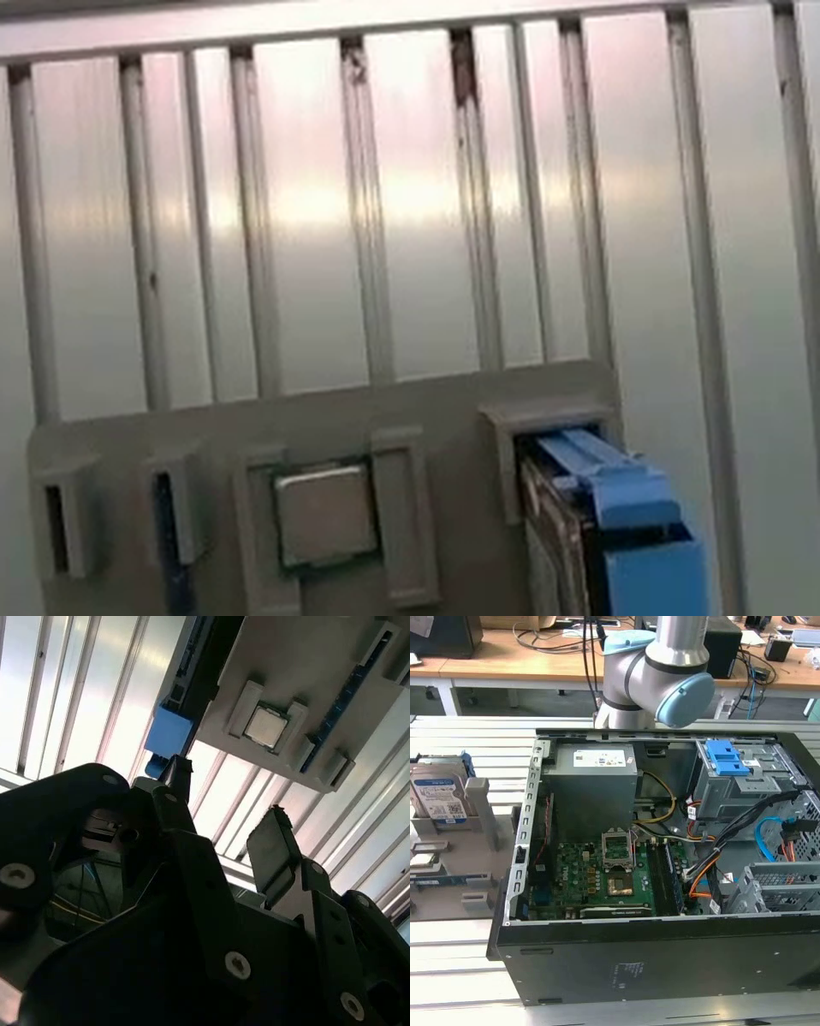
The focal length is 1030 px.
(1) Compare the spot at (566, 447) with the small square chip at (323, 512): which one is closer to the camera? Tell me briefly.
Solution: I'd say the spot at (566, 447).
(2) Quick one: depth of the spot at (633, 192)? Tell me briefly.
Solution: Approximately 371 millimetres.
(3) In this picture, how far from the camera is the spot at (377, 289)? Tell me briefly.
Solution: That's 377 millimetres.
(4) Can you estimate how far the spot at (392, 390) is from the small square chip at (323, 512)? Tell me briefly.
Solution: About 48 millimetres.
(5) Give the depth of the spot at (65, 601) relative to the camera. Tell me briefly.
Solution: Maybe 361 millimetres.
